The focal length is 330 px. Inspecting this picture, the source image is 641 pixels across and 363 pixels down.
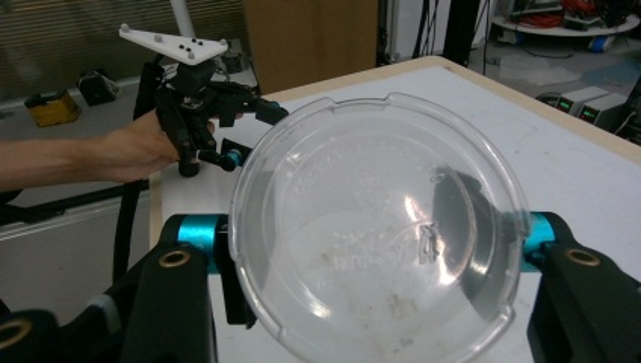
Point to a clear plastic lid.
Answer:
(378, 227)

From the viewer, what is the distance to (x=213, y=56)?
33.0 cm

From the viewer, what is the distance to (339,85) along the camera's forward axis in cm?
60.9

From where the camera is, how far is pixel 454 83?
1.802 feet

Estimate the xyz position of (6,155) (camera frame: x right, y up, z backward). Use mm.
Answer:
(-315, 26, -329)

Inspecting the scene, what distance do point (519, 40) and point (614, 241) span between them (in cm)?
273.0

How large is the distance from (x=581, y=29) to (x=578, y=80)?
1.650 ft

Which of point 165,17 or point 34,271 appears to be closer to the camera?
point 34,271

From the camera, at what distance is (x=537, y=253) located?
3.19 inches

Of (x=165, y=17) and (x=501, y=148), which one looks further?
(x=165, y=17)

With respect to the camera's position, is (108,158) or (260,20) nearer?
(108,158)

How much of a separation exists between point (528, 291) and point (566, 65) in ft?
8.065

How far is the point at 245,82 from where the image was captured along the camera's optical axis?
74.05 inches

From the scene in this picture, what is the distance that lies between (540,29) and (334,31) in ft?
4.951

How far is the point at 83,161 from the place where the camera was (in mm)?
341

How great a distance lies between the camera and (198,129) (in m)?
0.312

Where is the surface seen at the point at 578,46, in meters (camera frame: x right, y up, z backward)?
(1.840, 0.961, -2.325)

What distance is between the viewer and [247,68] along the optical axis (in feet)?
6.562
